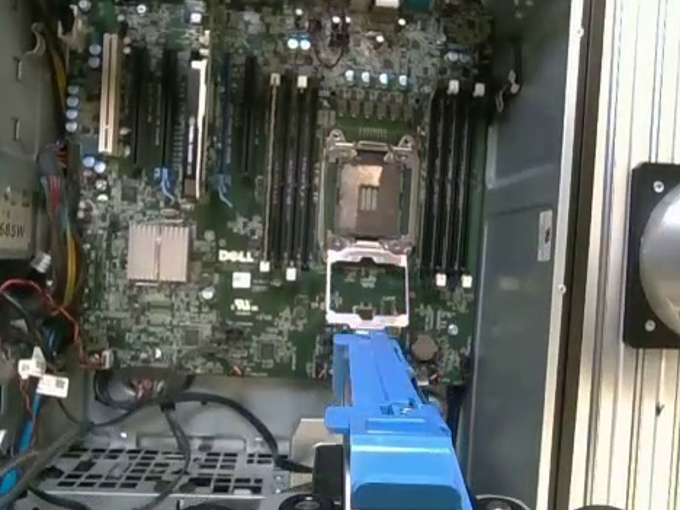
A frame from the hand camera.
Camera-to-point at [507, 329] range?
a: 96 centimetres
b: 62 centimetres
c: 40 centimetres
d: 26 centimetres
c

What's the distance to the point at [520, 451] from the camera position?
a: 5 centimetres
b: 35 centimetres
c: 9 centimetres
d: 18 centimetres
b

Depth reading at the point at [208, 79]?
a: 38 centimetres
b: 70 centimetres
a

From where this photo was taken, how far away is the point at [220, 491]?
a: 37 centimetres
b: 20 centimetres
a

At what distance from the camera does the point at [131, 0] appear?
a: 45 centimetres
b: 91 centimetres
a

Distance of the point at [146, 121] from the lens?
a: 86 centimetres
b: 23 centimetres
c: 44 centimetres
c

how far is the point at [131, 0] from the point at [520, 451] in real life
a: 123 centimetres
b: 72 centimetres
c: 25 centimetres
d: 43 centimetres
d

Would the point at [619, 488] be more than 30 centimetres from the camera in this shot?
a: No
b: Yes
b

